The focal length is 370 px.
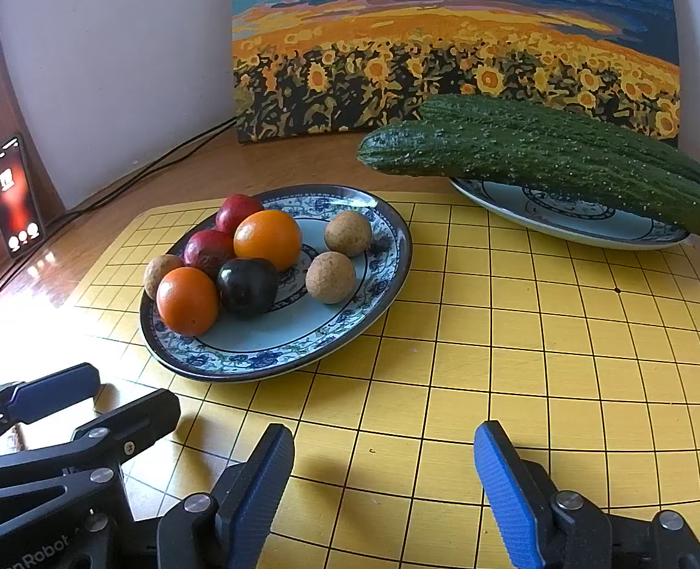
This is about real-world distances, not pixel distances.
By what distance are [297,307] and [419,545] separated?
0.117 meters

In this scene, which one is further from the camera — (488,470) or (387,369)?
(387,369)

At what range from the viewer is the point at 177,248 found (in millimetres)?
215

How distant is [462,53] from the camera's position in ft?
0.981

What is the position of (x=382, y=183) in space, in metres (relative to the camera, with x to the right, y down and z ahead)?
(0.023, -0.076, 0.269)

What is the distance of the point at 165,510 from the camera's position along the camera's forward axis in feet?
0.363

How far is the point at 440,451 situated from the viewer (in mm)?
116

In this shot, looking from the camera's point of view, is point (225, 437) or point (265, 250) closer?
point (225, 437)

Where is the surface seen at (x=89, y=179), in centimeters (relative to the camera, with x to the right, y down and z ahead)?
(-38.3, -16.6, 42.6)

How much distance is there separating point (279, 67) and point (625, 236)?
1.196 feet

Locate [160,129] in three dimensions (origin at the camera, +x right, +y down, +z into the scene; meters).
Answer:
(-0.269, -0.225, 0.438)

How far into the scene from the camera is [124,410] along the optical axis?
109 mm

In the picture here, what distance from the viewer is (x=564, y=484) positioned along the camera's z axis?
0.096 m

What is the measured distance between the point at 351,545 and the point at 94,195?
54.6 centimetres

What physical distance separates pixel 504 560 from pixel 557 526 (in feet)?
0.142

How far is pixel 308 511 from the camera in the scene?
4.20 inches

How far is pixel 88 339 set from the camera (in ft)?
0.639

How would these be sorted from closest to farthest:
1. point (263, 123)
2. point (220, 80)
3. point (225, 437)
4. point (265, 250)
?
point (225, 437) → point (265, 250) → point (263, 123) → point (220, 80)

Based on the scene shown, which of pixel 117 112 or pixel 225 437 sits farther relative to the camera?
pixel 117 112

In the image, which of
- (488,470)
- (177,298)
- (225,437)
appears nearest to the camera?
(488,470)

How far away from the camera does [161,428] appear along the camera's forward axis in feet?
0.408

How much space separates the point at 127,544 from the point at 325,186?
0.714 feet

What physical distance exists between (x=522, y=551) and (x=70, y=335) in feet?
0.907
